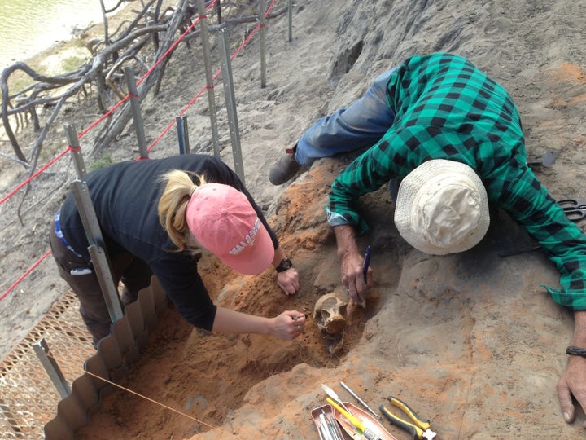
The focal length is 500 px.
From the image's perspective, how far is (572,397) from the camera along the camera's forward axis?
1721 millimetres

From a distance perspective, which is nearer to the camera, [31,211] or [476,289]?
[476,289]

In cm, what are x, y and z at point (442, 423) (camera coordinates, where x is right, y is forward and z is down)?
(52, 173, 70)

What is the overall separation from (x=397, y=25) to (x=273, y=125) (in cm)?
171

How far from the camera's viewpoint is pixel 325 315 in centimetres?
243

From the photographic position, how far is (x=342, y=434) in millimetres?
1748

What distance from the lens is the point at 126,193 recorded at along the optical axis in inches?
82.8

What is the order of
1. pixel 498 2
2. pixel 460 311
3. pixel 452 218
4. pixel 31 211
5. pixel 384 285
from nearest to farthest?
pixel 452 218 → pixel 460 311 → pixel 384 285 → pixel 498 2 → pixel 31 211

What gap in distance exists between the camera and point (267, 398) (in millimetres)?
2154

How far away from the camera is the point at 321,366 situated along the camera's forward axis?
238 centimetres

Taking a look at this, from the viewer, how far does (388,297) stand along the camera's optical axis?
8.05 feet

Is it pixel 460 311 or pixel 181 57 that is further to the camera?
pixel 181 57

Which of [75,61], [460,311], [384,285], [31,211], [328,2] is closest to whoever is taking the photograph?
[460,311]

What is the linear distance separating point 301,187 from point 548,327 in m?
1.65

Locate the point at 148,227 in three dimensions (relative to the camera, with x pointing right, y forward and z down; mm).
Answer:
(-560, 1940, 30)

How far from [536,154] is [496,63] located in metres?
0.92

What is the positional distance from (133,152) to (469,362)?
517cm

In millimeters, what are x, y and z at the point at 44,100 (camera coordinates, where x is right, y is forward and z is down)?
(-3185, 6410, -1528)

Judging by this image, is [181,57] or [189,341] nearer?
[189,341]

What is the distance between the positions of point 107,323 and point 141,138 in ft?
3.71

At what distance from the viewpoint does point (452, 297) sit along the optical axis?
221 centimetres

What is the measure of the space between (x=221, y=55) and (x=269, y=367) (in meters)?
2.23

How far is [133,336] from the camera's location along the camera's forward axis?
2.73 m
